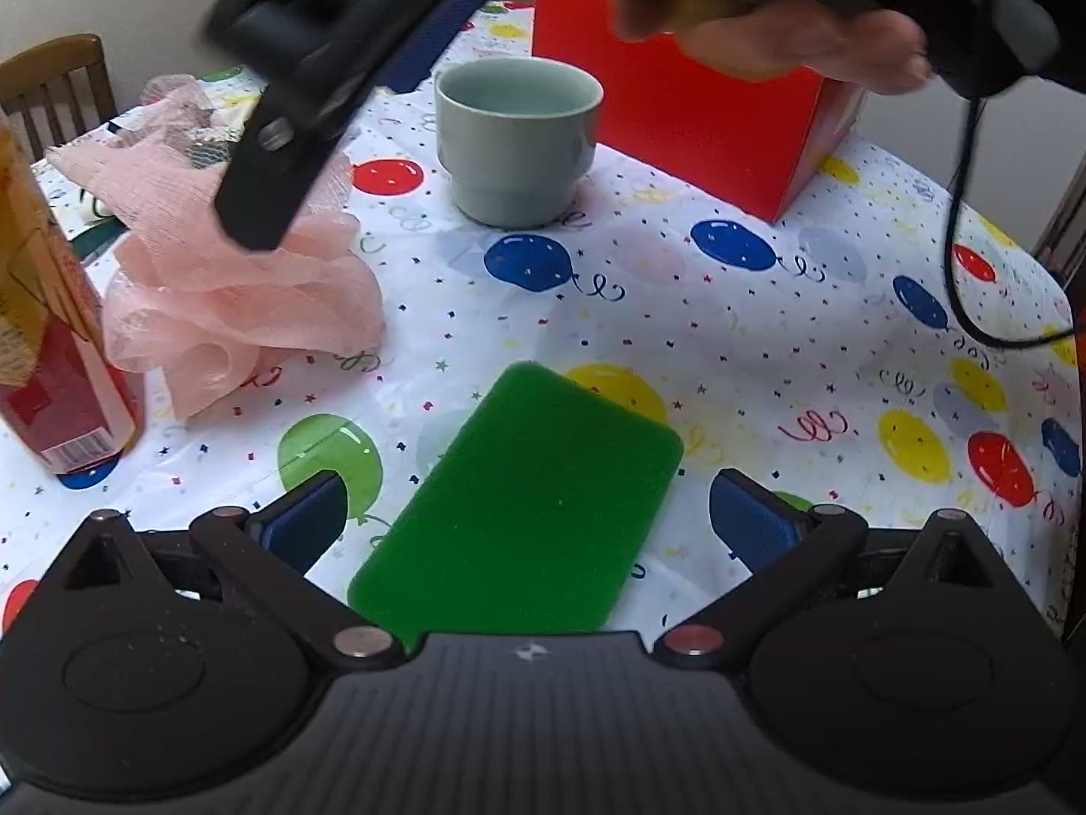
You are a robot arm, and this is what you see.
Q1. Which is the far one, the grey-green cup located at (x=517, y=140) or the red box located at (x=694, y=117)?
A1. My answer is the red box.

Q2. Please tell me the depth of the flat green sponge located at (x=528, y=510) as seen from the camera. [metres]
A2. The depth is 0.164 m.

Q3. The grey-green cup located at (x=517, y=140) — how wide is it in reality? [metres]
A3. Just about 0.081 m.

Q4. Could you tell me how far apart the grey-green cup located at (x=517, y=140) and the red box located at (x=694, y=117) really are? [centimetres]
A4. Somewhere around 13.5 cm.

